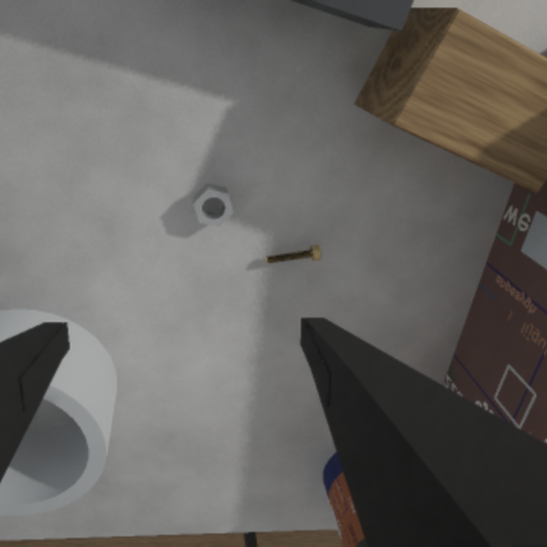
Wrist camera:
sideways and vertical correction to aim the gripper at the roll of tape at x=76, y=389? Left 2.1 in and down 2.0 in.
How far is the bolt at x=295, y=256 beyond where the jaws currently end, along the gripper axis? 3.5 in.
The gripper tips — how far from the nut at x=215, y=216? 3.3 in.
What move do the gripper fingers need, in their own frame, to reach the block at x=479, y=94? Right 3.9 in, up 2.8 in and forward 1.5 in.
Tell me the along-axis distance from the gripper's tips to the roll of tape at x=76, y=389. 2.2 in.
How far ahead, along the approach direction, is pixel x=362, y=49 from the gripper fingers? 2.9 in.
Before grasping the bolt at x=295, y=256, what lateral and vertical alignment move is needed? Right 1.9 in and up 0.1 in.
